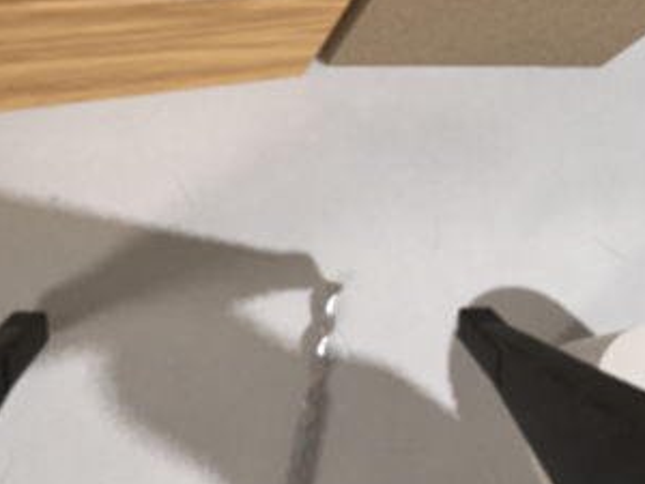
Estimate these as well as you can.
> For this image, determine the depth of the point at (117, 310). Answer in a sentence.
In camera coordinates, the point at (117, 310) has a depth of 151 mm.
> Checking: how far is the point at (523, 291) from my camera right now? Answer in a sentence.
In this image, the depth of the point at (523, 291) is roughly 201 mm.
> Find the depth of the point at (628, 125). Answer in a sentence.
The camera sees the point at (628, 125) at a depth of 247 mm.
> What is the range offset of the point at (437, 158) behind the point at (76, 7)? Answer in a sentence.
In this image, the point at (437, 158) is behind the point at (76, 7) by roughly 81 mm.
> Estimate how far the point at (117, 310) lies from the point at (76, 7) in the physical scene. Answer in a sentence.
The actual distance between the point at (76, 7) and the point at (117, 310) is close to 73 mm.
